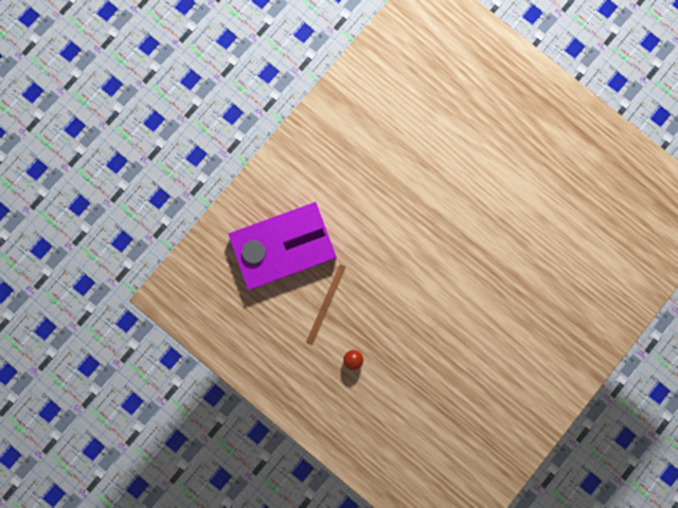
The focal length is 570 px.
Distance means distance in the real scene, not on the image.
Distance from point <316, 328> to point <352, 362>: 10.8 centimetres
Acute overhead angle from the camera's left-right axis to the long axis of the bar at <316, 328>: 67 degrees
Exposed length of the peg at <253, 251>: 1.1 centimetres
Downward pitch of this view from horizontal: 85 degrees
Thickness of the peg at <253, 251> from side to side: 4.7 centimetres
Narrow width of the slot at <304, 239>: 1.9 centimetres
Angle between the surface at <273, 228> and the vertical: 90 degrees
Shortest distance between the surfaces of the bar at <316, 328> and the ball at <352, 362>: 7.1 centimetres
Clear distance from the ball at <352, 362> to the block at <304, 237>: 19.2 centimetres
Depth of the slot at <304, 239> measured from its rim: 3.5 centimetres
